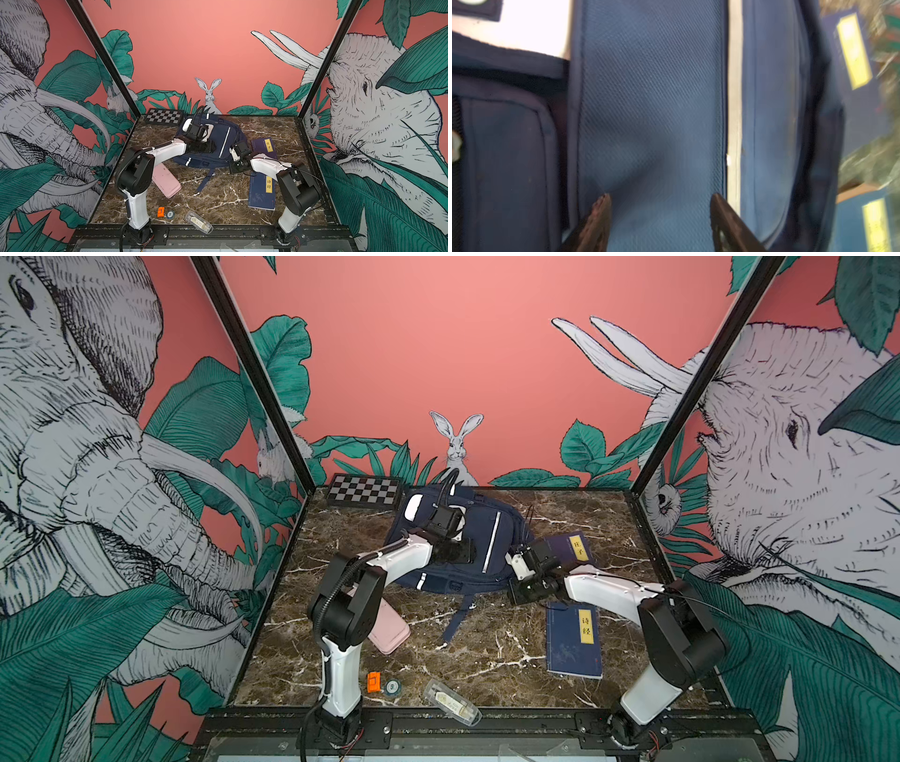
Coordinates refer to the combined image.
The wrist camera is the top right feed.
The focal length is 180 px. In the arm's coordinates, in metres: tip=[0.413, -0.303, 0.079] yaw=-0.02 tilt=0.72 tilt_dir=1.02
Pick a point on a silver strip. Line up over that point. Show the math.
Silver strip: pixel (734, 84)
Where the gripper would land: (652, 195)
Error right in the image: about 0.058 m
Error up in the image: about 0.065 m
Image right, in the arm's axes = (cos(yaw), sin(yaw)) = (cos(-0.02), sin(-0.02)) = (1.000, -0.020)
Image up, in the arm's axes = (-sin(yaw), cos(yaw)) = (0.020, 1.000)
Move = error right * image right + error up * image up = 0.058 * (1.000, -0.020) + 0.065 * (0.020, 1.000) = (0.059, 0.064) m
New position = tip + move = (0.413, -0.303) + (0.059, 0.064) = (0.472, -0.239) m
Distance to move = sqrt(0.059^2 + 0.064^2) = 0.087 m
Lined up already (within 0.02 m)? 0.087 >= 0.02, so no
